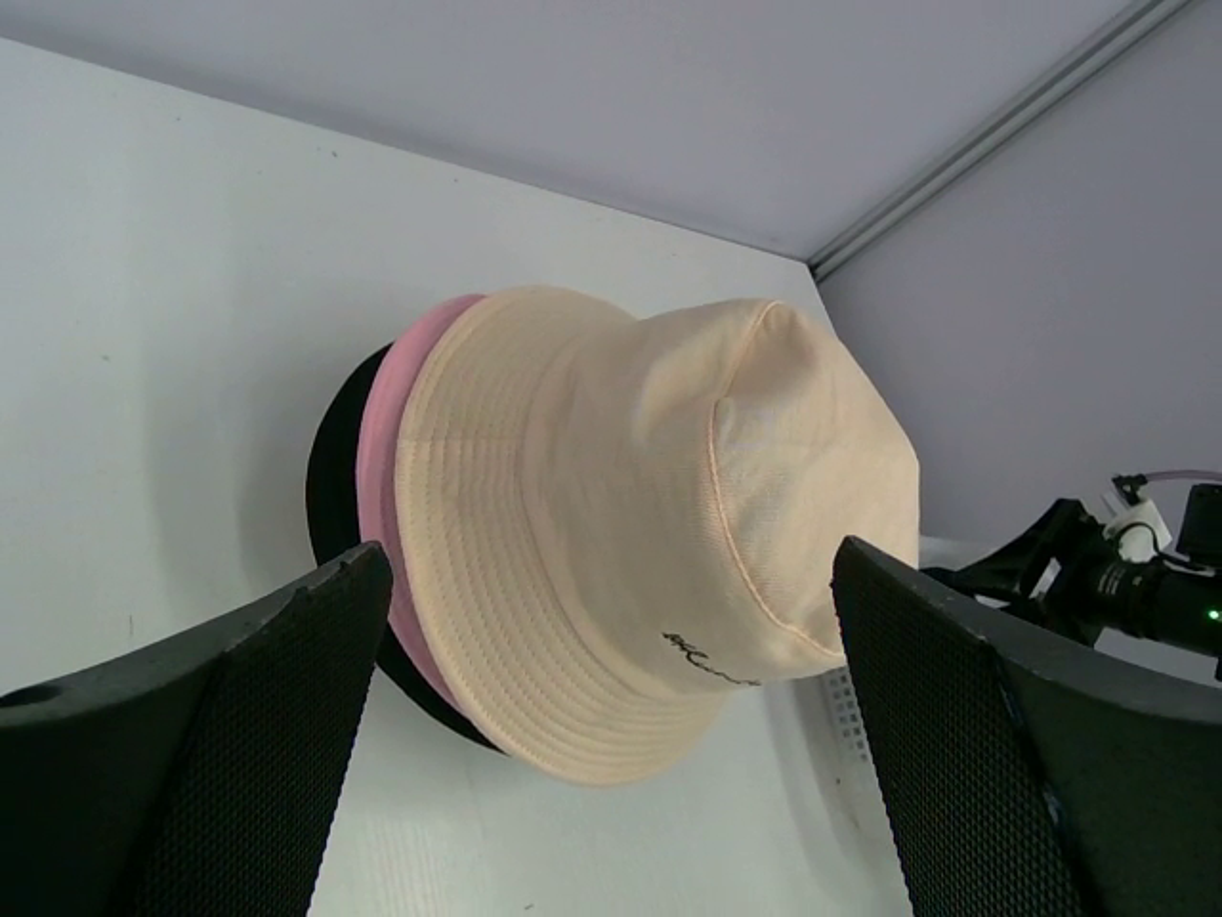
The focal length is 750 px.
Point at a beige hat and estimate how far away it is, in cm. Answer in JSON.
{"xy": [631, 518], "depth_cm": 28.5}
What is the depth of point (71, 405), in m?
0.384
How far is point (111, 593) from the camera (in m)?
0.361
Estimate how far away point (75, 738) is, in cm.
6.3
